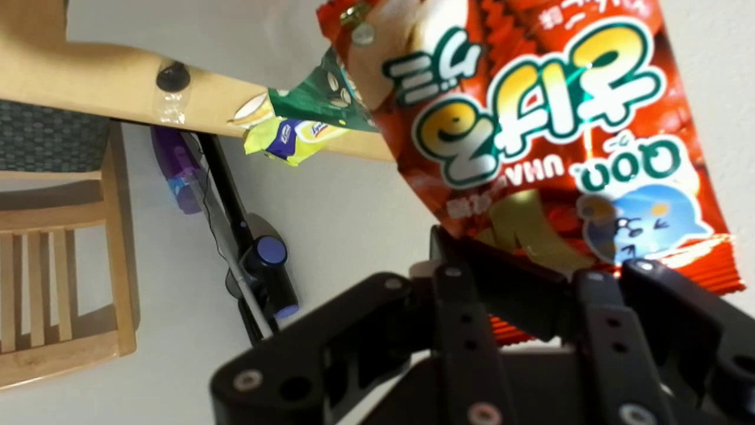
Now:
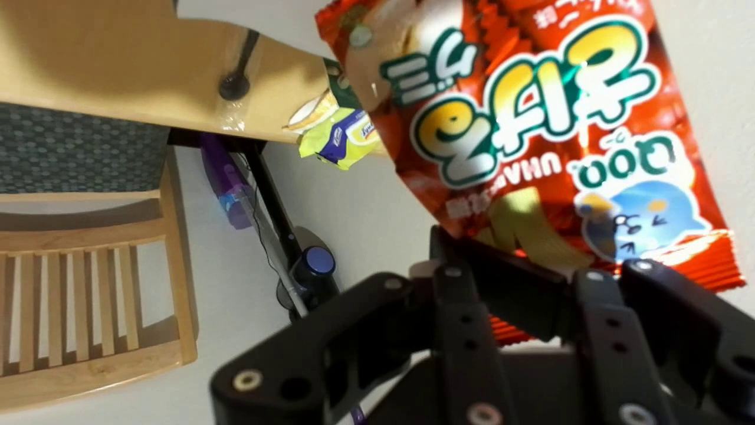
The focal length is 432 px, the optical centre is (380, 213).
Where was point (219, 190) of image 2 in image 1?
[169, 172]
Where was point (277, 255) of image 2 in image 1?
[227, 243]
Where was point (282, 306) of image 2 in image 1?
[231, 295]
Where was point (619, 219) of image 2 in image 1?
moved
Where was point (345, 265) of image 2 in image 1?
[299, 256]
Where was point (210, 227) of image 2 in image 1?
[157, 211]
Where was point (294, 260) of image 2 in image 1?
[244, 249]
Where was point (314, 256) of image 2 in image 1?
[265, 246]
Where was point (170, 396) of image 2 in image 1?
[105, 388]
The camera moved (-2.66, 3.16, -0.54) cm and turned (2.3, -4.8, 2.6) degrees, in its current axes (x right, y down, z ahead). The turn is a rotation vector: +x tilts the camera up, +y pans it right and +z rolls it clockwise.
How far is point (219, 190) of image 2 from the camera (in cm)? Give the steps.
In image 1: (169, 172)
Lens distortion: small
Without the rotation = (169, 172) rotated by (-2.3, 4.8, -2.6) degrees = (211, 199)
Disparity in y = 199 - 190 = 9 px, too small to triangulate
Depth ~ 145.0 cm
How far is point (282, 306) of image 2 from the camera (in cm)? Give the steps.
In image 1: (231, 295)
Lens distortion: small
Without the rotation = (231, 295) rotated by (-2.3, 4.8, -2.6) degrees = (274, 317)
Disparity in y = 317 - 306 = 11 px
Pixels from centre = 317 - 213 = 104 px
Depth = (focal length * move down - pixels from centre * move ahead) / disparity = (432 * 3.16 - 104 * (-0.54)) / 11 = (1365.12 - (-56.16)) / 11 = 1421.28 / 11 = 129.2 cm
